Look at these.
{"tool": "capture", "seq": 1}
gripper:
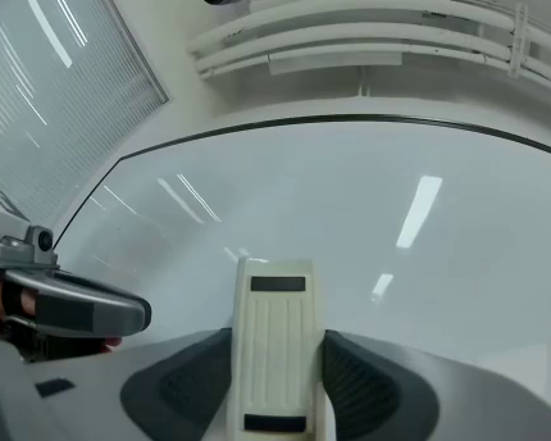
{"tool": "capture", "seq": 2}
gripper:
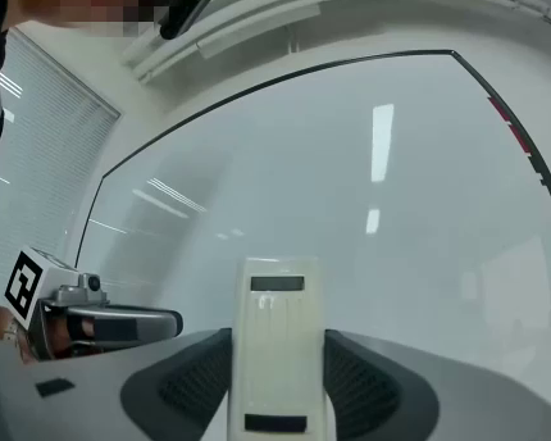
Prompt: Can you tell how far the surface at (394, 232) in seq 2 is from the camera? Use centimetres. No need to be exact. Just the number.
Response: 19

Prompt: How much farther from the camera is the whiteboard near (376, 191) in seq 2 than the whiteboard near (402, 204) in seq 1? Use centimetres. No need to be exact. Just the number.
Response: 4

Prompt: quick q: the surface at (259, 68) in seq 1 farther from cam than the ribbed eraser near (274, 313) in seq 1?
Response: Yes.

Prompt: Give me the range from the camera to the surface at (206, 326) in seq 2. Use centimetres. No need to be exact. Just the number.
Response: 23

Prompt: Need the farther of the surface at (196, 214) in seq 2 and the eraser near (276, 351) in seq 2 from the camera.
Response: surface at (196, 214) in seq 2

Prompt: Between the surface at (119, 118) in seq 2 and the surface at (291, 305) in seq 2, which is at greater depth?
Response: surface at (119, 118) in seq 2

